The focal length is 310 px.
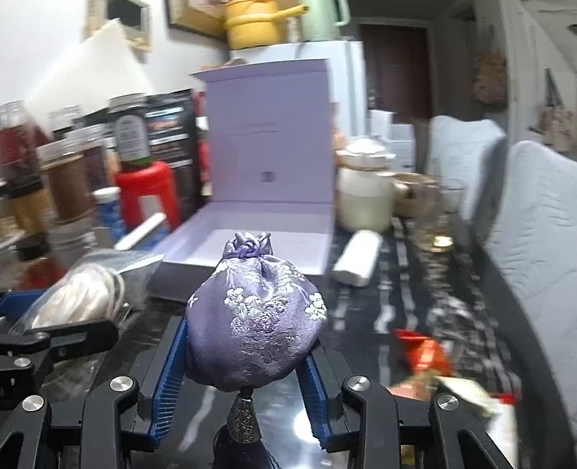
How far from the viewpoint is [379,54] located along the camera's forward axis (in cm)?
322.0

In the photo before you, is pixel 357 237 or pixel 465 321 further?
pixel 357 237

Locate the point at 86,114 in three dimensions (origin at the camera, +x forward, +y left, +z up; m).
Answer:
(0.473, 0.383, 0.241)

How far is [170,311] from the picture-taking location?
0.346m

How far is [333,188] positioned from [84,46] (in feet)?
1.874

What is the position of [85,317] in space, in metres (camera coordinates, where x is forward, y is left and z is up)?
(0.134, 0.107, -0.045)

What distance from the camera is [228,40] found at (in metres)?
1.139

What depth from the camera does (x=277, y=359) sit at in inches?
3.71

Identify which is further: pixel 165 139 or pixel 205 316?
pixel 165 139

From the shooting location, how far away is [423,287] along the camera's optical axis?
380 mm

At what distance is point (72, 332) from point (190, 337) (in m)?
0.069

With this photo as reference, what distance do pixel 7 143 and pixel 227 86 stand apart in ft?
1.232

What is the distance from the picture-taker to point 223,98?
1.582 feet

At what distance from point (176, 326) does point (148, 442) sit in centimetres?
5.0

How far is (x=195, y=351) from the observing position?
10.0 centimetres

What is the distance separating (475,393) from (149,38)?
0.936 m

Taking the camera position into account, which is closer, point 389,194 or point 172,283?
point 172,283

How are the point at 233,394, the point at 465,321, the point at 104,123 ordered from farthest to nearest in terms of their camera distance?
the point at 104,123 → the point at 465,321 → the point at 233,394

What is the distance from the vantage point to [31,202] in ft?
1.125

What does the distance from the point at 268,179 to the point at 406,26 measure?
12.405 feet

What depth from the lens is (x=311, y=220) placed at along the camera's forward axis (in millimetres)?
519

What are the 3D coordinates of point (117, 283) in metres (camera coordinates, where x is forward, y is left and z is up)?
(0.159, 0.099, -0.029)

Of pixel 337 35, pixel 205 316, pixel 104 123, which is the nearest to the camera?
pixel 205 316
